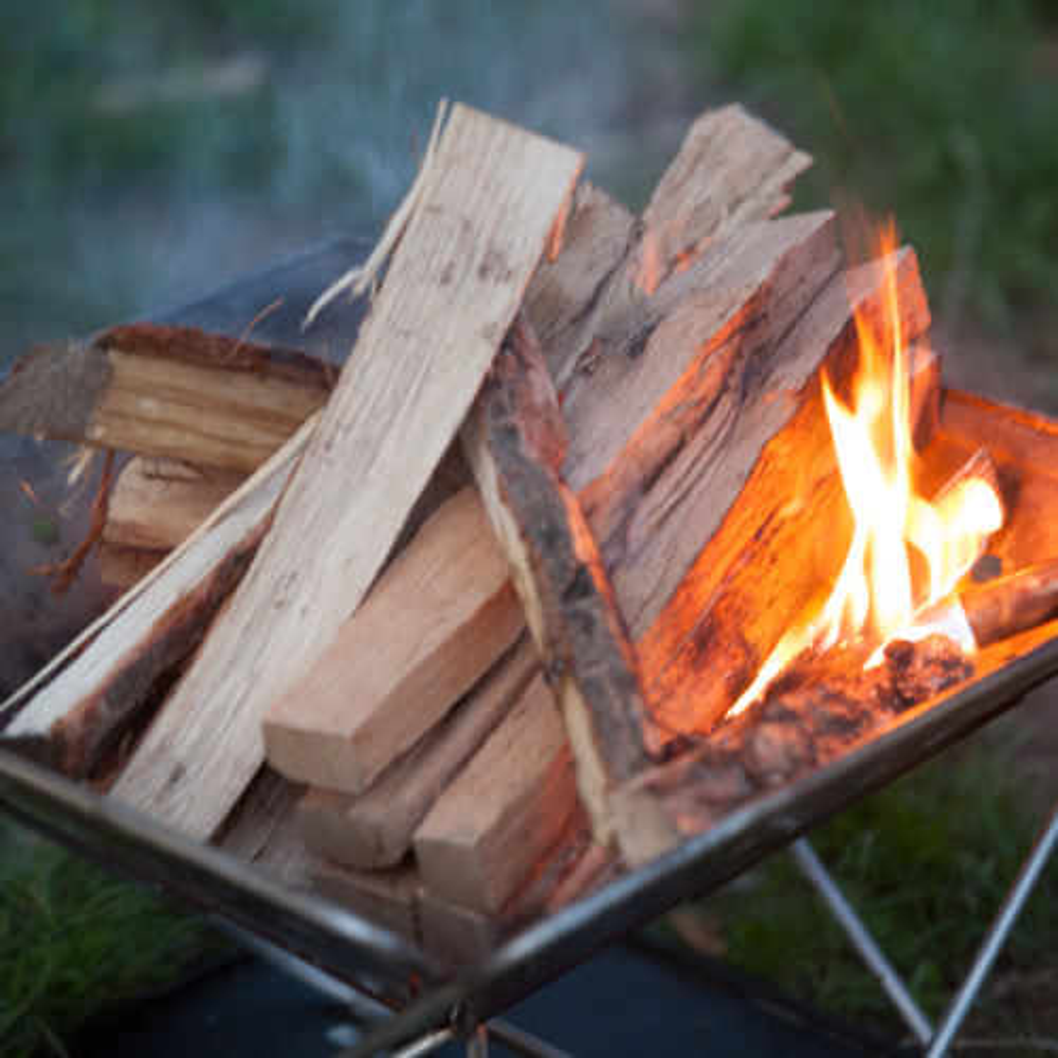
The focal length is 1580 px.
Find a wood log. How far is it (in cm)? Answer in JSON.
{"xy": [365, 462], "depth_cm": 63.6}
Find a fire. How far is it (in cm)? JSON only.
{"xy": [885, 504], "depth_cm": 68.0}
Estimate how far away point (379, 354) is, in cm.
64.6
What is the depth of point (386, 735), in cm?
57.3
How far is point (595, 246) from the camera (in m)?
0.73
